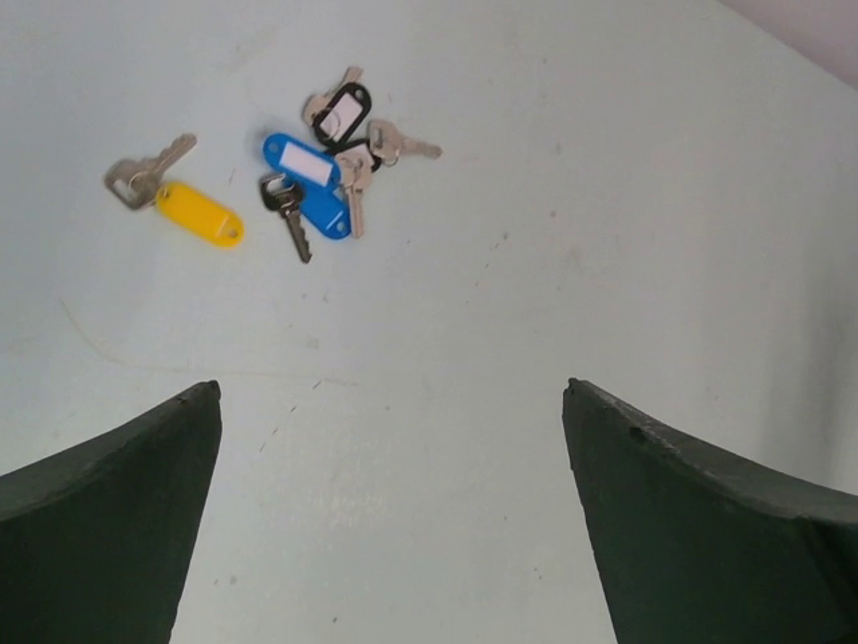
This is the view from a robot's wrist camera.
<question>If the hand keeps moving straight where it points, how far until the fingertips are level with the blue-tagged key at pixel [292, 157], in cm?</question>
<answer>~20.2 centimetres</answer>
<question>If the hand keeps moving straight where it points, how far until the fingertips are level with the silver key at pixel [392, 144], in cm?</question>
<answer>~23.6 centimetres</answer>
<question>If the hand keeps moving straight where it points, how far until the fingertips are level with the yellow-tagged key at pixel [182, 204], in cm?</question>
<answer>~16.4 centimetres</answer>
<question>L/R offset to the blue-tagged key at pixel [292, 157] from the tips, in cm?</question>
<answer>left by 5.8 centimetres</answer>
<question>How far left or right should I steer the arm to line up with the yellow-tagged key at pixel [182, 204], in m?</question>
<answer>left by 0.113 metres</answer>
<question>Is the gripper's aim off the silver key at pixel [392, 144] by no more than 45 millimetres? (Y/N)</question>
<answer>N</answer>
